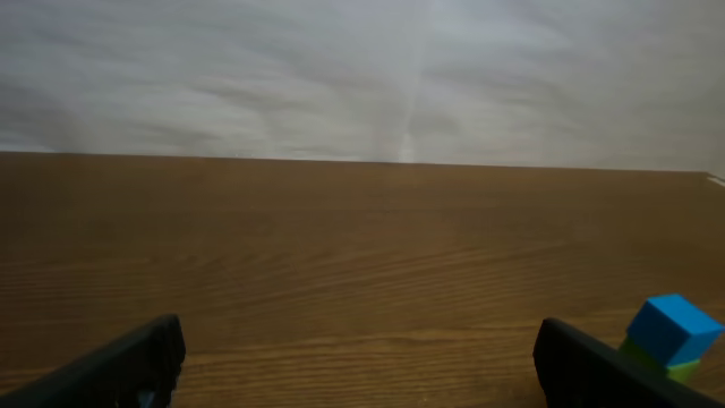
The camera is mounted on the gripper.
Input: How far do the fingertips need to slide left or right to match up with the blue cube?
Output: right by 166 mm
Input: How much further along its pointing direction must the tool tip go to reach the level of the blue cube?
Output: 85 mm
